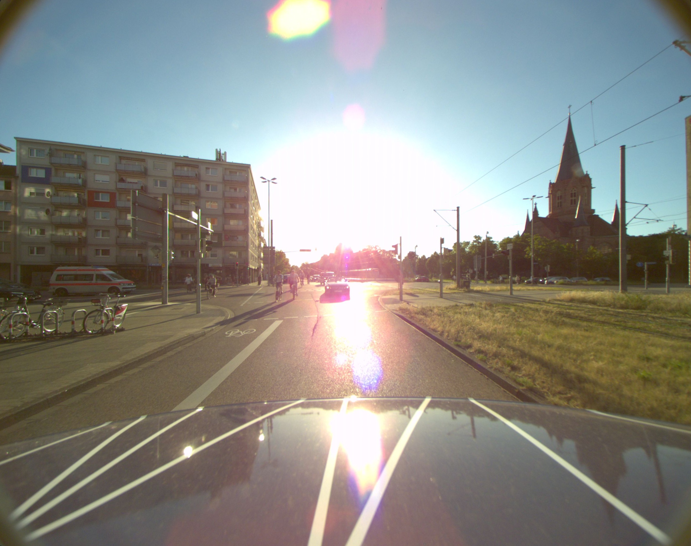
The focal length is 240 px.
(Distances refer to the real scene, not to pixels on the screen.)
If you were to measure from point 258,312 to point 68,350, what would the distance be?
6.10m

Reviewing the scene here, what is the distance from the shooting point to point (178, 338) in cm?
635

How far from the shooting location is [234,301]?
15744mm

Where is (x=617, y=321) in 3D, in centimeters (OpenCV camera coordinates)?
(897, 150, 803)

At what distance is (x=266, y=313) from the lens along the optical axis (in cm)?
1072

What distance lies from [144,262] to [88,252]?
24.8ft

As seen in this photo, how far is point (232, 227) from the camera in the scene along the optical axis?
40.9 meters

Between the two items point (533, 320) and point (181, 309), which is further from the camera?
point (181, 309)

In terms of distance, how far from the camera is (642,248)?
218 feet

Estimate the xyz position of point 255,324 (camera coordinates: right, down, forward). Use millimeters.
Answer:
(-3160, 1688, 8419)

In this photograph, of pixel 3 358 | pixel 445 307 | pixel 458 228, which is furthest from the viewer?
pixel 458 228

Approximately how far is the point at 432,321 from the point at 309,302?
8.25 metres

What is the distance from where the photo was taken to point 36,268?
3609 centimetres

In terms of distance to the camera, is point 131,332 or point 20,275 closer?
point 131,332

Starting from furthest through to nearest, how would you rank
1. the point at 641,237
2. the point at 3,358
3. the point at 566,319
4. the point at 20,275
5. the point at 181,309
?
the point at 641,237
the point at 20,275
the point at 181,309
the point at 566,319
the point at 3,358

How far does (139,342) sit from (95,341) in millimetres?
1386

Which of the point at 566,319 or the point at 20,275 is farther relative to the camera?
the point at 20,275

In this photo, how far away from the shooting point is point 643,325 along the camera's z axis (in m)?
7.33

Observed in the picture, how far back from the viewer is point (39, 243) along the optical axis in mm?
34893

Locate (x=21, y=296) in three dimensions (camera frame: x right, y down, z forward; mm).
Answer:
(-20535, 1298, 15304)

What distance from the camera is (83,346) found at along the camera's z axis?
19.2 ft

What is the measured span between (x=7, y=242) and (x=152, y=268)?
17.0 meters

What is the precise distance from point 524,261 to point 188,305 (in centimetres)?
8888
